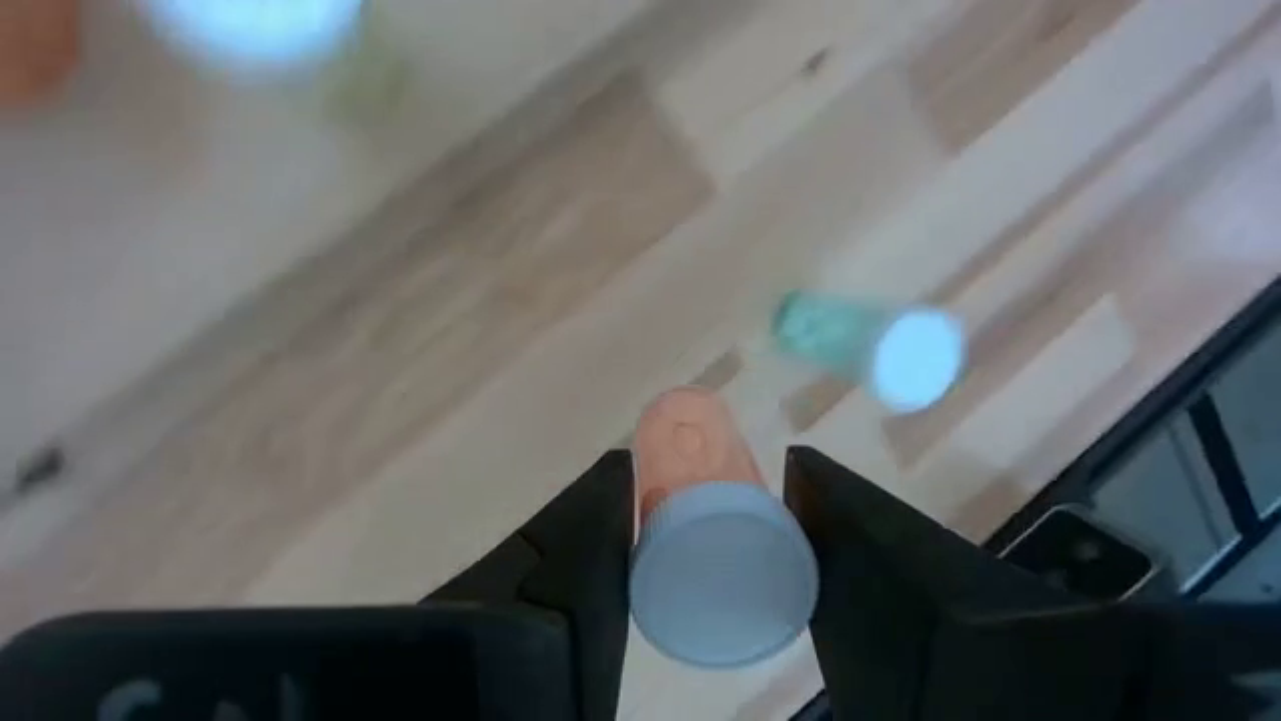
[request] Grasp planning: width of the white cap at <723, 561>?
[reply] About 2.4 cm
